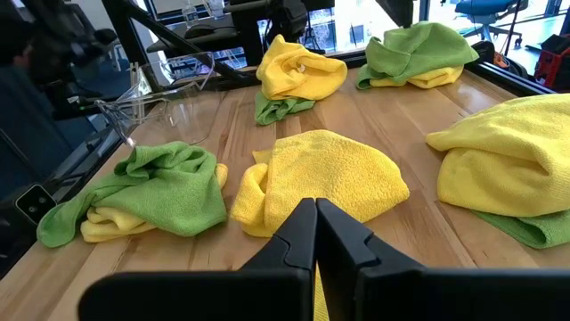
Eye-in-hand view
Input: How far do I need to slide sideways to line up with the green towel near x=161, y=186 (meters)? Roughly is fine.
Output: left: 0.16
Input: How far is the green towel near x=161, y=186 beyond where the jaws currently end, along the gripper axis (meters)? Roughly is fine.
Output: 0.21
